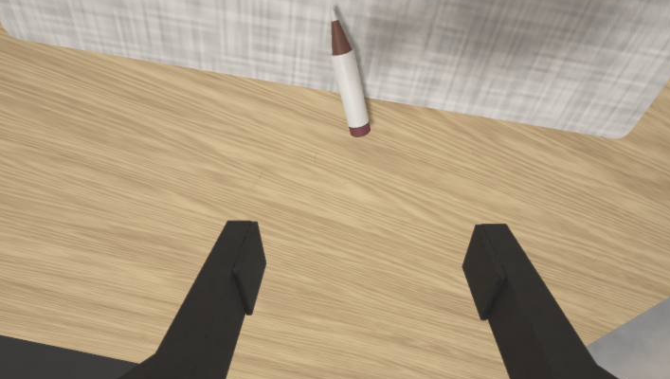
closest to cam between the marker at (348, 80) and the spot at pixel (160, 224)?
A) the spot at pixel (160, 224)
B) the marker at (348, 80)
B) the marker at (348, 80)
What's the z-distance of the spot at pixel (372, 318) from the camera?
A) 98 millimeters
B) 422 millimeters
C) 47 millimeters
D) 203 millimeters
B) 422 millimeters
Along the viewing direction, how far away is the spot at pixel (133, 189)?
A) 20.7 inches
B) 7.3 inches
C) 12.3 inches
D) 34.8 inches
C) 12.3 inches
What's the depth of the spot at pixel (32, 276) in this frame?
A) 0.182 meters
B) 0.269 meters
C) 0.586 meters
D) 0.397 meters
D) 0.397 meters
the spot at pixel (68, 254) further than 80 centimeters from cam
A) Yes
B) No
B) No
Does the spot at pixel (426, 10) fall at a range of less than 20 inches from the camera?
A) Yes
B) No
A) Yes
